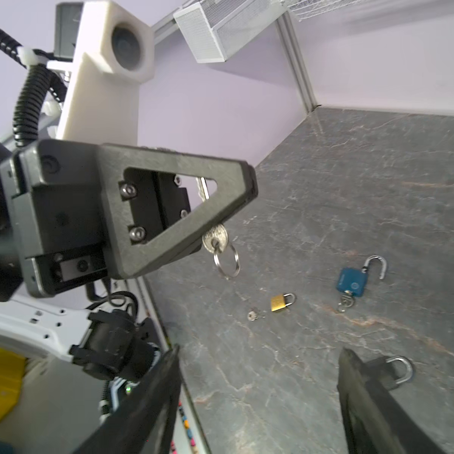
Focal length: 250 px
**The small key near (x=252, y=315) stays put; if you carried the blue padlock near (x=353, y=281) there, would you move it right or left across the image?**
left

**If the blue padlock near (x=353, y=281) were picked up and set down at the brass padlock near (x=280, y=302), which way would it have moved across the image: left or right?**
left

